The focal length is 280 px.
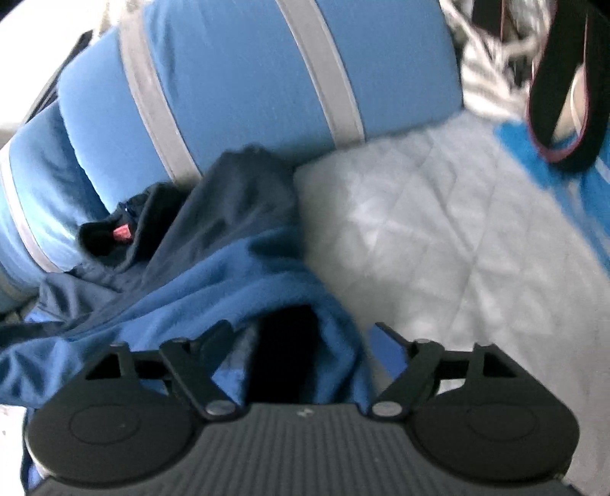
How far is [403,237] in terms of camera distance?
23.7cm

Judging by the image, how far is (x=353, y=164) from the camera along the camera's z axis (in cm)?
31.4

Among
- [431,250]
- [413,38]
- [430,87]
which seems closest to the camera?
[431,250]

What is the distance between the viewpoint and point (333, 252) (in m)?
0.254

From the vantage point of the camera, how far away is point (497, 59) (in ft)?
0.721

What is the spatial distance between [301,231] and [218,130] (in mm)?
180

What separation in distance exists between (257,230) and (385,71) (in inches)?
10.05

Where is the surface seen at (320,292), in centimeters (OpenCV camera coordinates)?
(1.0, 2.2, 17.8)

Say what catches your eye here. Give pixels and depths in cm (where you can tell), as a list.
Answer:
- black strap (561,99)
- small red tag (123,232): 34.0 cm

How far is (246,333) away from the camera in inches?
6.45

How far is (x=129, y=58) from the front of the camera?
10.10 inches

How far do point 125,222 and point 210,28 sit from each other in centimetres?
29.4

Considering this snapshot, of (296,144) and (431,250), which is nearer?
(431,250)

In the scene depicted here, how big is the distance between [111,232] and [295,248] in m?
0.301

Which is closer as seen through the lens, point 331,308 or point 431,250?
point 331,308

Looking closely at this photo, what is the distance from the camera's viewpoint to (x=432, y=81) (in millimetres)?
294

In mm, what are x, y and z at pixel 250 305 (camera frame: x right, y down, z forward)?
(-32, 29, 166)

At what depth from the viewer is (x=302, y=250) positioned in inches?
10.23
